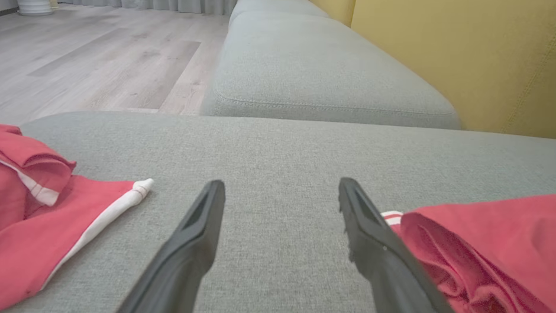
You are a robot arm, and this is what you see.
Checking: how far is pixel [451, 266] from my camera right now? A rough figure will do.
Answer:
15 centimetres.
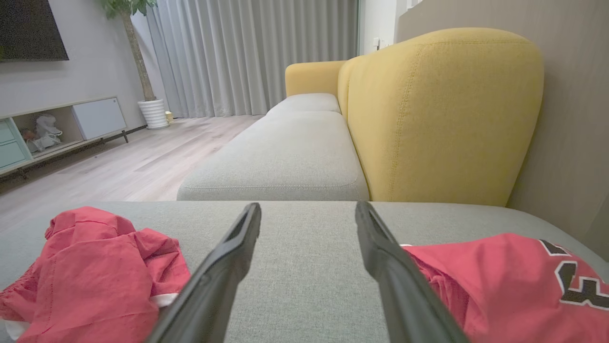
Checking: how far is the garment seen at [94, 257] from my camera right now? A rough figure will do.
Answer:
23 centimetres.
